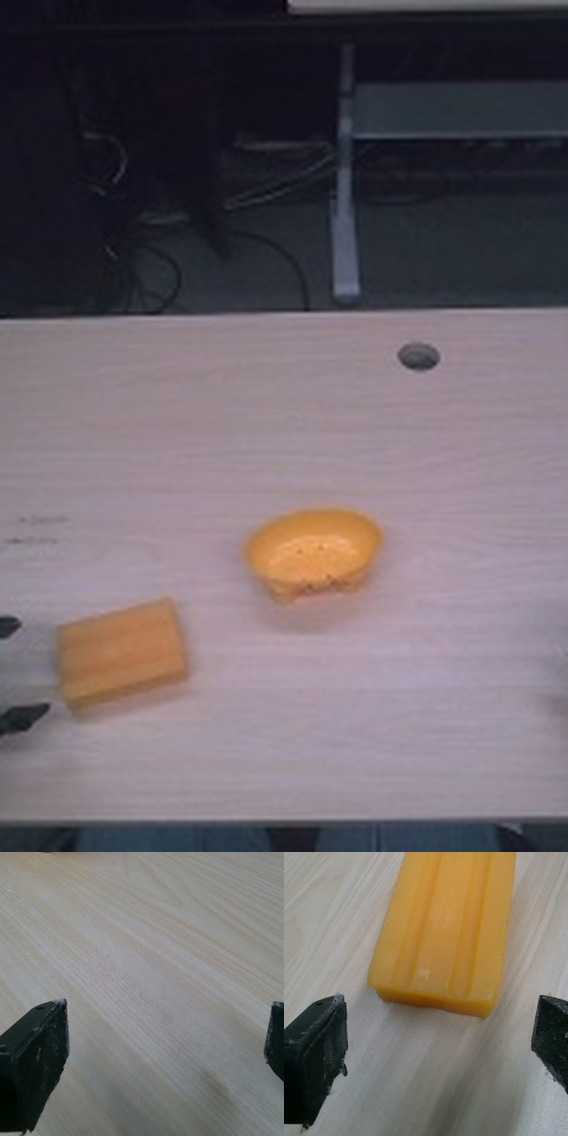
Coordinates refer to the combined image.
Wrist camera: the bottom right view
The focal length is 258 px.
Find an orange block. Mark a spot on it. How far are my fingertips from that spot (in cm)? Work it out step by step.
Where the fingertips would meet: at (439, 1011), depth ~ 11.4 cm
Orange block: at (445, 928), depth ~ 14.0 cm
Forward = object depth - fingertip depth = 14.0 - 11.4 = 2.6 cm
Right of the fingertips ~ 0.5 cm
Down from the fingertips ~ -4.3 cm
Total distance = sqrt(forward**2 + right**2 + down**2) = sqrt(2.6**2 + 0.5**2 + (-4.3)**2) = 5.0 cm
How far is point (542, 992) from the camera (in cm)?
15.4
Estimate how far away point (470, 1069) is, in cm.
14.5
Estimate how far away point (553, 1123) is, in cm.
13.0
